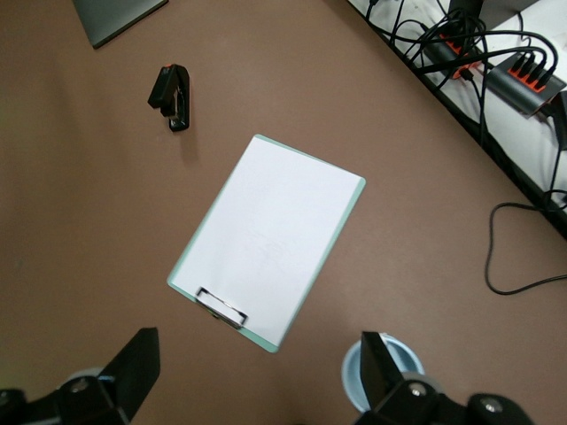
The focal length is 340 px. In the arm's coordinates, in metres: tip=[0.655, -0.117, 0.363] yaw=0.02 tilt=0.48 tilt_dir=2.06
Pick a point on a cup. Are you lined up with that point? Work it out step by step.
Cup: pixel (353, 383)
Going straight down, the gripper lands at: (334, 327)
Error right in the picture ≈ 0.027 m
Error up in the picture ≈ -0.066 m
Picture right, in the arm's axes = (cos(yaw), sin(yaw)) = (cos(0.02), sin(0.02)) = (1.000, 0.020)
Picture up, in the arm's axes = (-sin(yaw), cos(yaw)) = (-0.020, 1.000)
Move = error right × picture right + error up × picture up = 0.027 × (1.000, 0.020) + (-0.066) × (-0.020, 1.000) = (0.028, -0.065) m
Goal = tip + move = (0.655, -0.117) + (0.028, -0.065) = (0.683, -0.182) m
Distance to move = √(0.028² + (-0.065)²) = 0.071 m
Lined up (within 0.02 m)? 0.071 ≥ 0.02, so no
